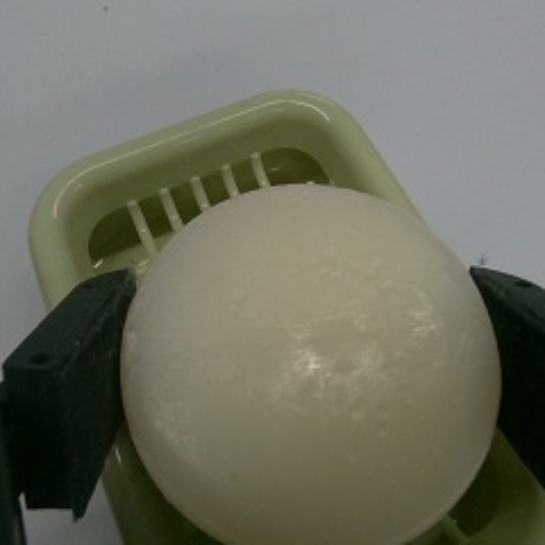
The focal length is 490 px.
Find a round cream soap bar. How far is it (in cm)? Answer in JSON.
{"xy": [312, 369], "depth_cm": 7.1}
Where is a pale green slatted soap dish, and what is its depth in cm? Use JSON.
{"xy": [280, 139], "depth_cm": 13.0}
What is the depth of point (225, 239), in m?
0.083
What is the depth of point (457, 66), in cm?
17.1
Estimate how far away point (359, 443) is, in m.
0.069
